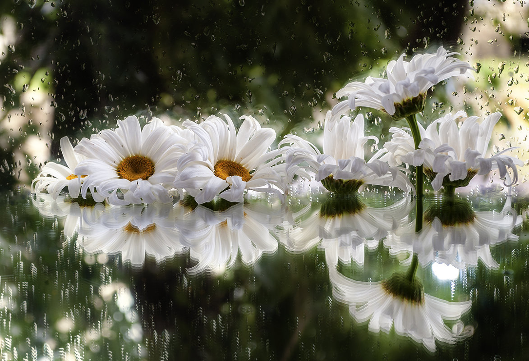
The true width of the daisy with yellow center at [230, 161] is 2.9 inches.
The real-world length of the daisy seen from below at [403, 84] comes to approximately 3.6 inches.
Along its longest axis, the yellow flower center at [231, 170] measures 1.1 inches.
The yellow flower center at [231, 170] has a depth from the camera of 19.2 inches.
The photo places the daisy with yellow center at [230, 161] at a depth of 19.4 inches.
